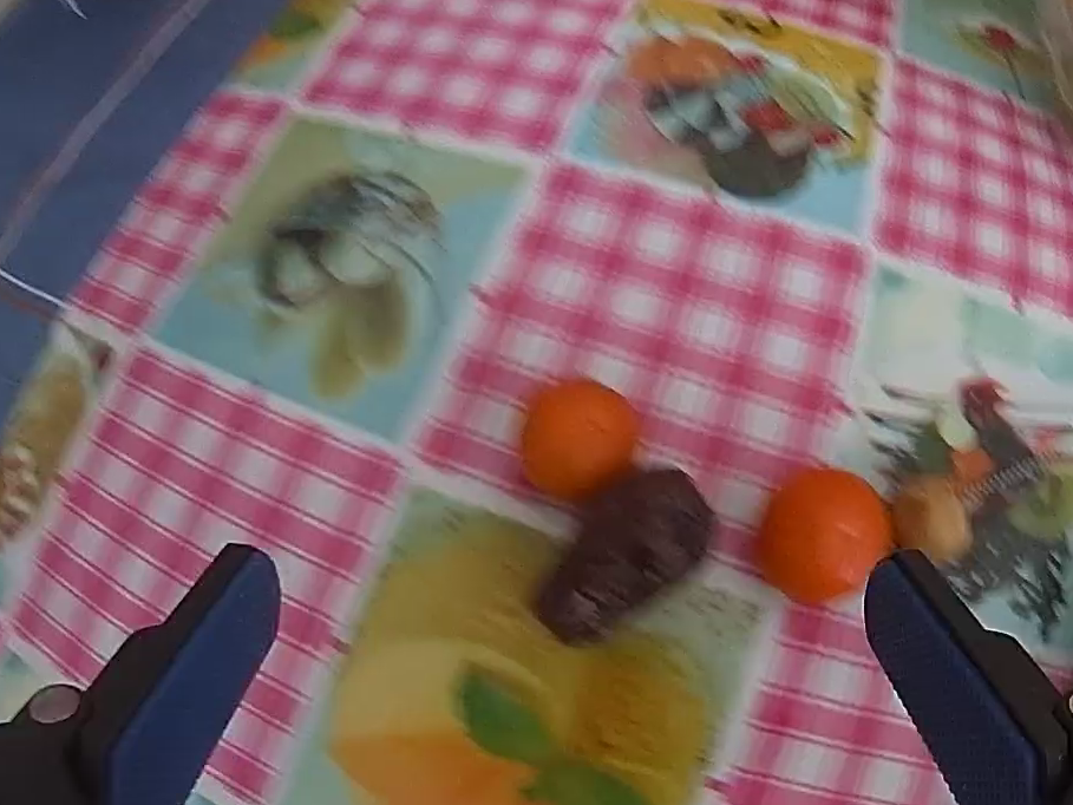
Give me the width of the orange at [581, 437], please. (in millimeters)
33
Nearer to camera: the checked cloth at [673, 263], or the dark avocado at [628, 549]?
dark avocado
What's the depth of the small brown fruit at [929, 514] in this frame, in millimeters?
187
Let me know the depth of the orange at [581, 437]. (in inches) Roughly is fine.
8
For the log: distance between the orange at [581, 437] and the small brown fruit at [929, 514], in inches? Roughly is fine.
4
